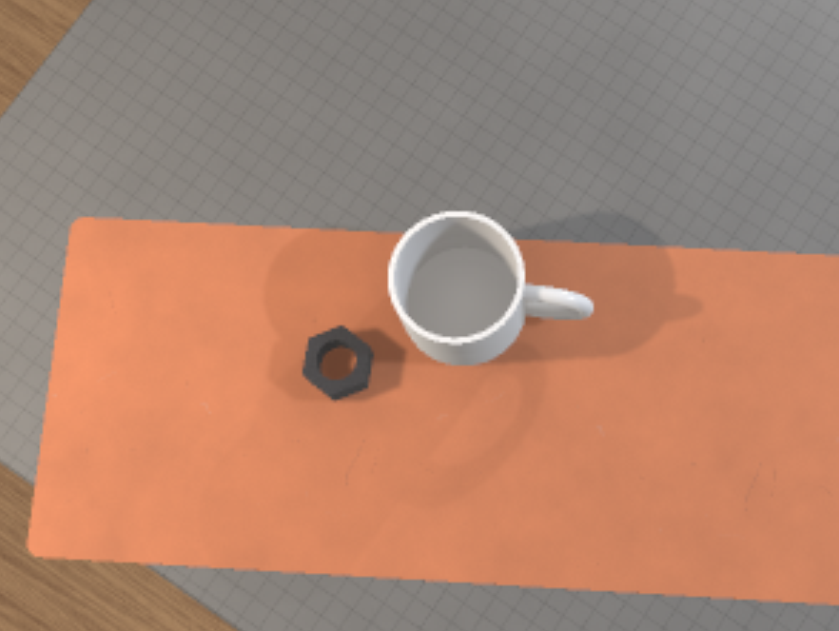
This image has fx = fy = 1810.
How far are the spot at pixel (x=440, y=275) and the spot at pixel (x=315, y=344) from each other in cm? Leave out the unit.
9
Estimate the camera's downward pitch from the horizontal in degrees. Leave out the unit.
76
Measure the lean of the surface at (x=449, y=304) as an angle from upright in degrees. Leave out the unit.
90
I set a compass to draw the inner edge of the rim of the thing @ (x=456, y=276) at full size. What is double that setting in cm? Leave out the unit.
7
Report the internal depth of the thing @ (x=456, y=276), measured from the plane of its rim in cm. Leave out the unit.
7
